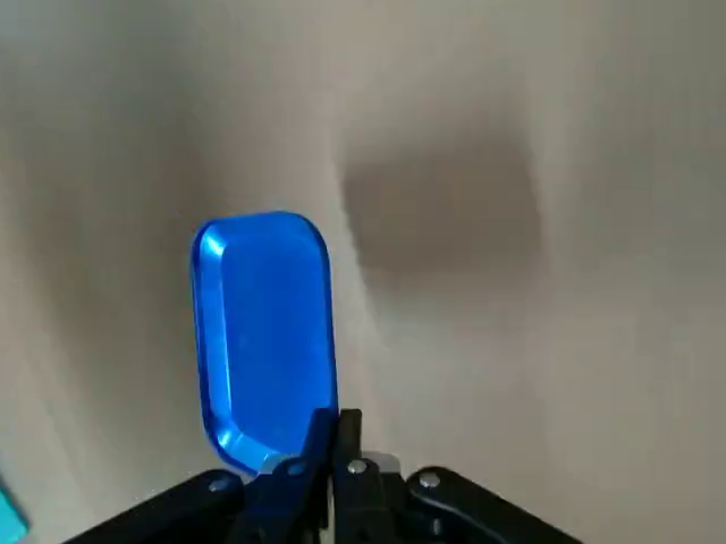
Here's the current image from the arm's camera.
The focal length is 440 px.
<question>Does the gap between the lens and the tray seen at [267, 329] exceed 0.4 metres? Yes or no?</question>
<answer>no</answer>
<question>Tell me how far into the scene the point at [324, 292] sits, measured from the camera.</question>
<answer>In camera coordinates, the point at [324, 292] has a depth of 0.164 metres.</answer>
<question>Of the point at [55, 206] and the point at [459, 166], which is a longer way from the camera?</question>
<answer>When the point at [55, 206] and the point at [459, 166] are compared by camera distance, the farther is the point at [55, 206].</answer>
